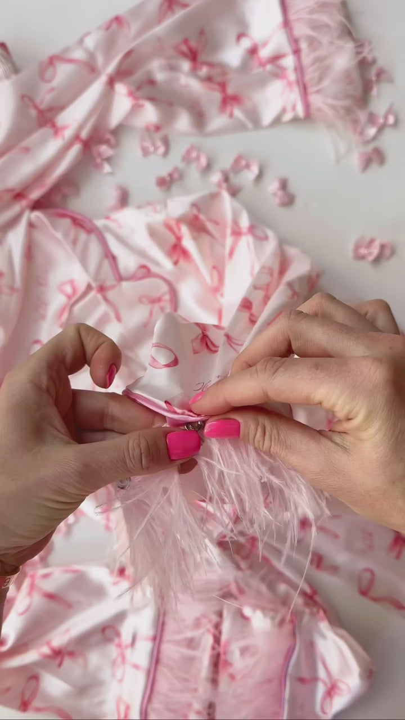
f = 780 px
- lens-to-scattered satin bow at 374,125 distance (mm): 477
